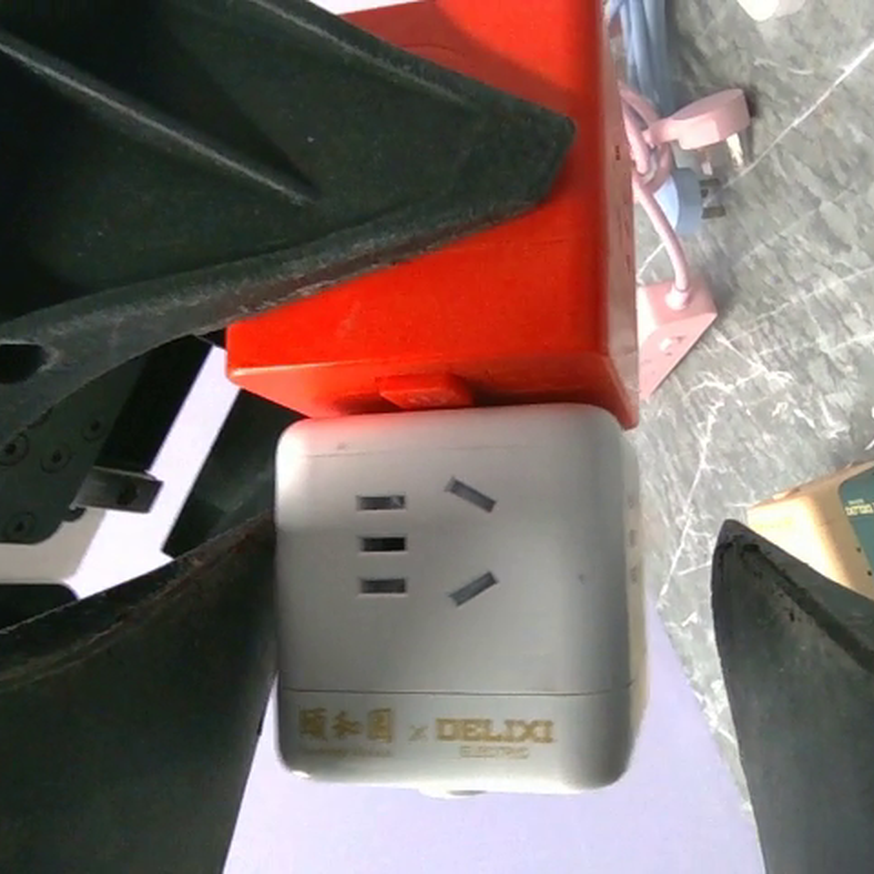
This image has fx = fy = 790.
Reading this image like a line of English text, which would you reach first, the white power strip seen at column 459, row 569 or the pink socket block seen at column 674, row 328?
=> the white power strip
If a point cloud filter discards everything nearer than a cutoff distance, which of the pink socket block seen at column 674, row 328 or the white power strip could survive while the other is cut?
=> the pink socket block
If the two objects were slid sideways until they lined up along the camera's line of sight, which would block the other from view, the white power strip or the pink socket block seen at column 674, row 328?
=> the white power strip
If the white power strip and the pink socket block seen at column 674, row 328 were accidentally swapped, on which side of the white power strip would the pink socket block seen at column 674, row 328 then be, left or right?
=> left
